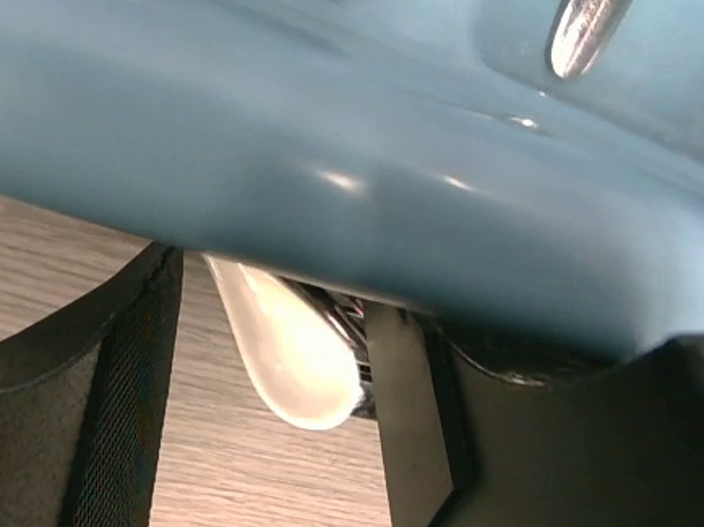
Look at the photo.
> i need the depth for the light blue tray located at (279, 65)
78 millimeters
> what sideways move puts the gripper in line with the light blue tray located at (279, 65)?
right by 2 millimeters
